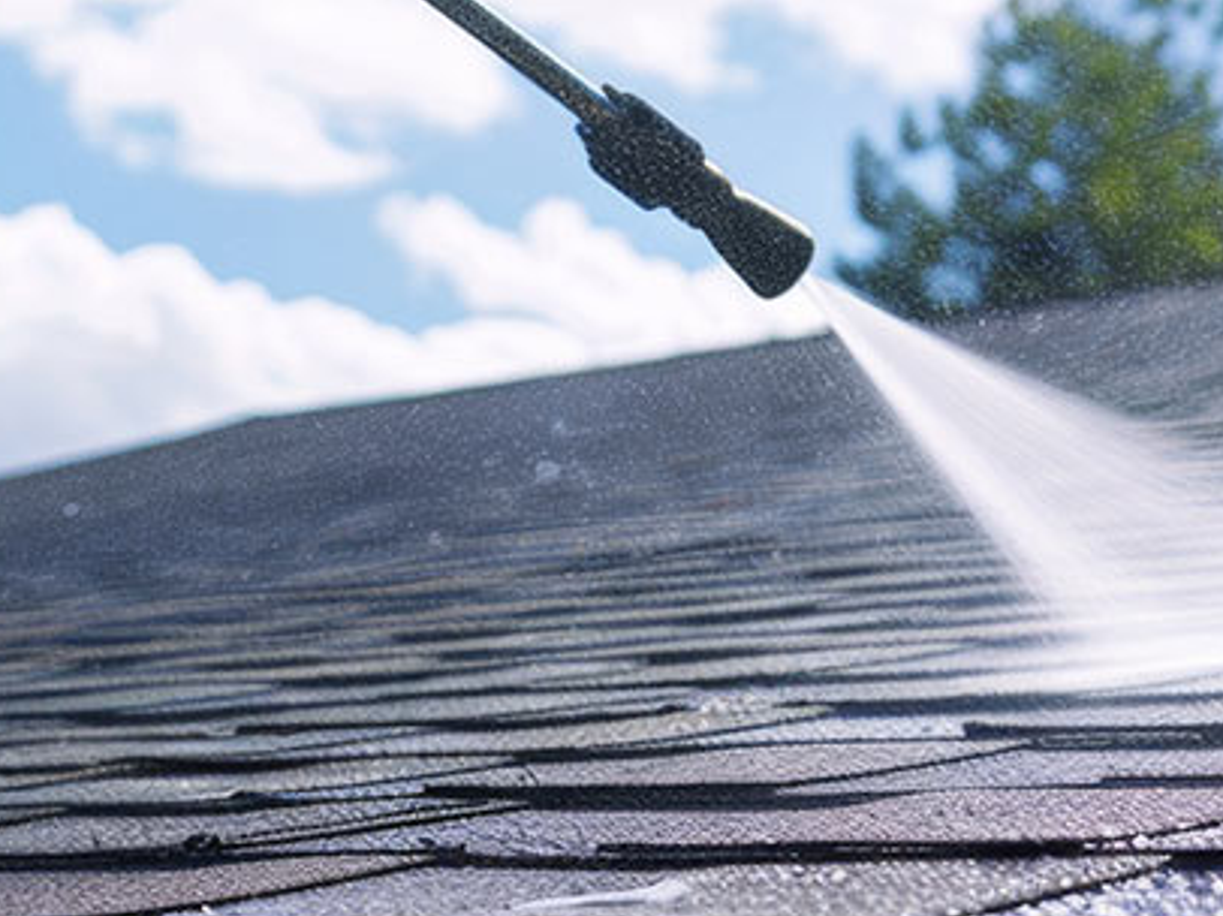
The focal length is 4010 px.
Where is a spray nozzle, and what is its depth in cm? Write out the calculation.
Pixel: (694, 191)
Edge pixels: (585, 116), (799, 275)
Size in the image = sqrt((799 - 585)**2 + (275 - 116)**2) = 267 px
Real size ~ 14.0 cm
Depth = focal length * real size / size in the image = 4010 * 14.0 / 267 = 210.3 cm
